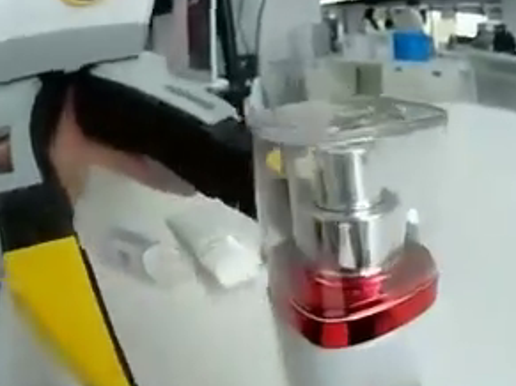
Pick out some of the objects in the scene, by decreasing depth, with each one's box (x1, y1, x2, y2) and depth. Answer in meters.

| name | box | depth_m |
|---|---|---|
| blue box | [392, 32, 434, 62] | 2.692 |
| white tube | [168, 202, 262, 289] | 0.316 |

